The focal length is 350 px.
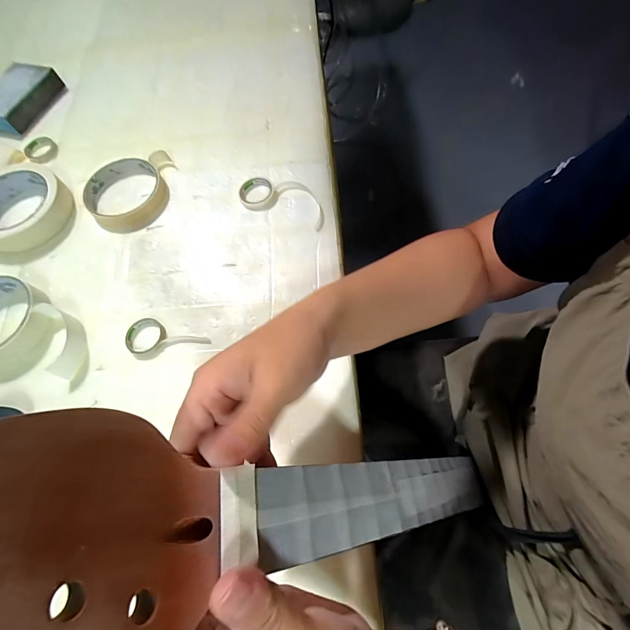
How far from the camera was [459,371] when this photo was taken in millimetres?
467

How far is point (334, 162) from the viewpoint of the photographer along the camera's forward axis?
1.306 ft

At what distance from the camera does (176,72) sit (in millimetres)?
463

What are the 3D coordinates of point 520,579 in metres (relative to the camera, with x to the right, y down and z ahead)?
(0.212, 0.272, 0.364)

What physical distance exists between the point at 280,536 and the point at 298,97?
0.448 metres

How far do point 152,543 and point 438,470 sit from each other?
27.1cm

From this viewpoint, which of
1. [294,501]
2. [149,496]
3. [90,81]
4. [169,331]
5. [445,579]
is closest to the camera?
[149,496]

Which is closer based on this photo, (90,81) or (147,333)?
(147,333)

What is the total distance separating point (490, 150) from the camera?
1.468 m

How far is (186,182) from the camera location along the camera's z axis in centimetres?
39.1

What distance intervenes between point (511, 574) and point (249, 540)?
14.52 inches

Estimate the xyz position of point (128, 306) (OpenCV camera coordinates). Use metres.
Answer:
(-0.176, -0.008, 0.335)

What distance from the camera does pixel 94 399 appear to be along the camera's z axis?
30.4cm

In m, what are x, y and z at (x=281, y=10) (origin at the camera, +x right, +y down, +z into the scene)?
(-0.049, -0.447, 0.520)

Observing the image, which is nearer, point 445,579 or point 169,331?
point 169,331

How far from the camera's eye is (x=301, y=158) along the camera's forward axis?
1.284ft

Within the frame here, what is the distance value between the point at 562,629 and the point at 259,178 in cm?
52.2

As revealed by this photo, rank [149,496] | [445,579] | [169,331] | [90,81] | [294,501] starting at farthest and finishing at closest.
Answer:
[90,81]
[445,579]
[169,331]
[294,501]
[149,496]

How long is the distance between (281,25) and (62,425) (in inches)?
22.72

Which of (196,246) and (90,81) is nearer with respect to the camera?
(196,246)

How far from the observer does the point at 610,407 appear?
0.174 meters

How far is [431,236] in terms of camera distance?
0.316m

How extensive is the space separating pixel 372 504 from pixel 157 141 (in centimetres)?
44.2
